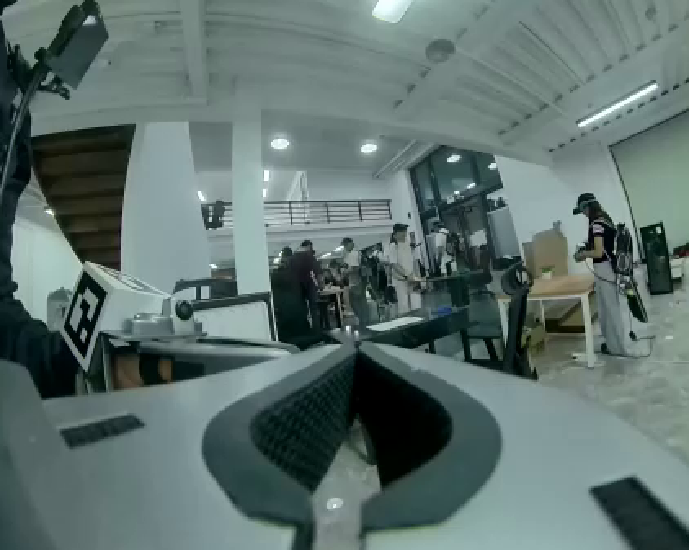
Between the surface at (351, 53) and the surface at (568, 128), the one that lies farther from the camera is the surface at (568, 128).
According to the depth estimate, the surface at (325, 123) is 2.08 m from the camera.
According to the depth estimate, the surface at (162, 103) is 1.40 m from the camera.
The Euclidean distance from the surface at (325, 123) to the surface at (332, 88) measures 0.34 m.
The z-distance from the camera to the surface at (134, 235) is 1.58 m.
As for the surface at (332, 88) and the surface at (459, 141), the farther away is the surface at (459, 141).
